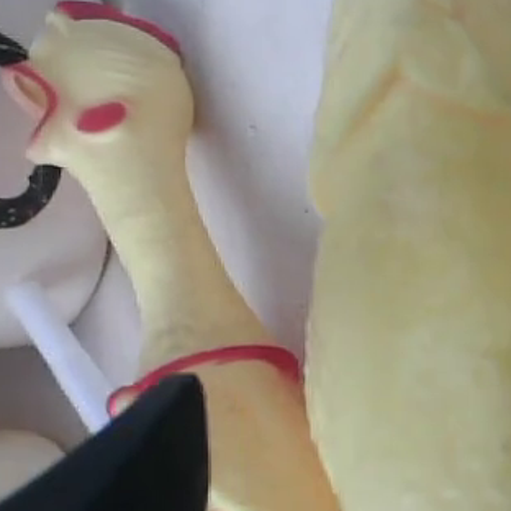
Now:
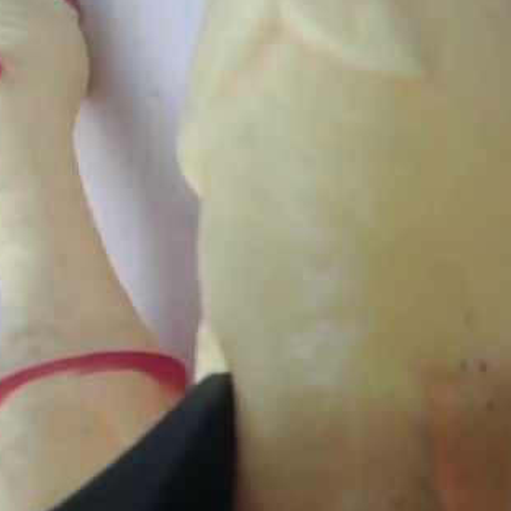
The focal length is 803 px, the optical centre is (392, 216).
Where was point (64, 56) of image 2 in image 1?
[174, 97]
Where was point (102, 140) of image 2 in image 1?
[206, 168]
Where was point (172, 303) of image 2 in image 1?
[277, 308]
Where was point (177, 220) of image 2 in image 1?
[278, 234]
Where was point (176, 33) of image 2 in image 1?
[268, 71]
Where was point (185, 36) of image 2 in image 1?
[277, 74]
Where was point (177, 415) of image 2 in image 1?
on the gripper
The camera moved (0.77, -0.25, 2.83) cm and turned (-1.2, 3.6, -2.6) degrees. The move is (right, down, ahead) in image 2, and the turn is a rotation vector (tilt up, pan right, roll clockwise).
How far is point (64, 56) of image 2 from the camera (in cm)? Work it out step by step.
Same point in image 1: (174, 97)
Lens distortion: small
Corrected for the turn = (174, 97) rotated by (1.2, -3.6, 2.6) degrees = (124, 66)
Parallax in x = 124 - 64 = 60 px
Pixels from centre = 124 - 392 = -268 px
Depth = (focal length * move right - pixels from centre * move ahead) / parallax = (803 * 0.77 - (-268) * 2.83) / 60 = (618.31 - (-758.44)) / 60 = 1376.75 / 60 = 22.9 cm
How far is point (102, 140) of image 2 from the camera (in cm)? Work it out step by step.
Same point in image 1: (206, 168)
Lens distortion: small
Corrected for the turn = (206, 168) rotated by (1.2, -3.6, 2.6) degrees = (154, 140)
Parallax in x = 154 - 102 = 52 px
Pixels from centre = 154 - 392 = -238 px
Depth = (focal length * move right - pixels from centre * move ahead) / parallax = (803 * 0.77 - (-238) * 2.83) / 52 = (618.31 - (-673.54)) / 52 = 1291.85 / 52 = 24.8 cm
